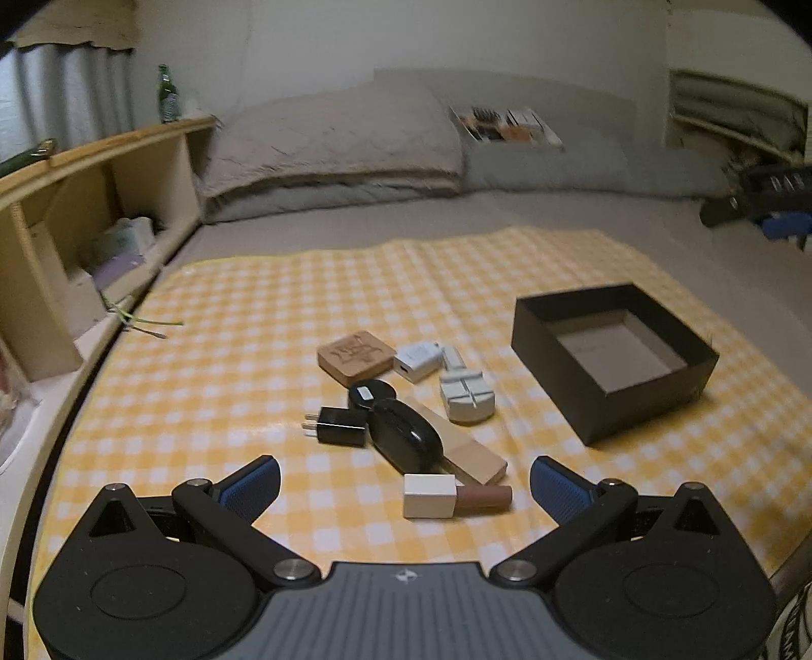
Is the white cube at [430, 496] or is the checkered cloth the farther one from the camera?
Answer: The checkered cloth
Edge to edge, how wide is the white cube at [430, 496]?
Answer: 0.038 m
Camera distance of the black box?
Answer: 0.426 m
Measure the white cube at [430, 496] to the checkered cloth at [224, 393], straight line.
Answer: 0.260 m
